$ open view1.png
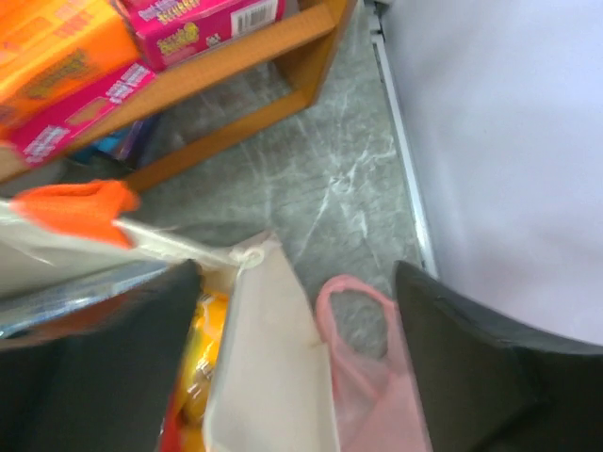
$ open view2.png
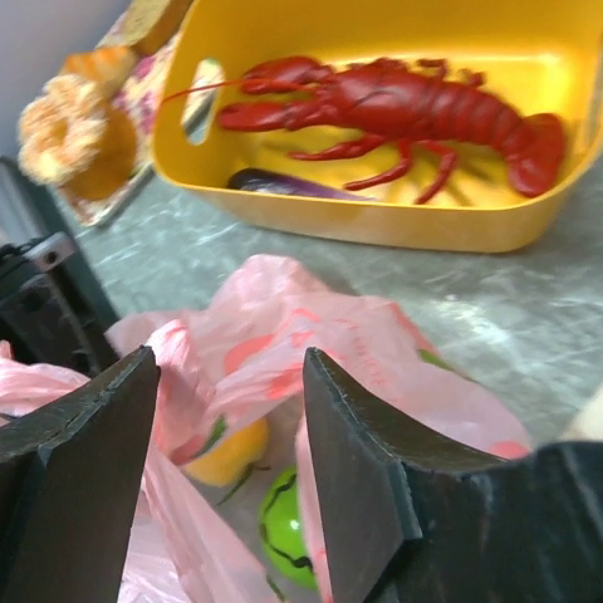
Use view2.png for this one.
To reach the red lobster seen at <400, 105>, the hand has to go right.
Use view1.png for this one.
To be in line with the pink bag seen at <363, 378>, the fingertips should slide 6 cm right.
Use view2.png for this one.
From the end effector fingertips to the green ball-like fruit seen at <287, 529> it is 21 cm.
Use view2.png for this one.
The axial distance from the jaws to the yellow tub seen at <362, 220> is 18 cm.
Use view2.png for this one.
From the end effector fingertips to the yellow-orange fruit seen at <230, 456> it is 25 cm.
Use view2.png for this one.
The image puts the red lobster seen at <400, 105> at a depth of 36 cm.
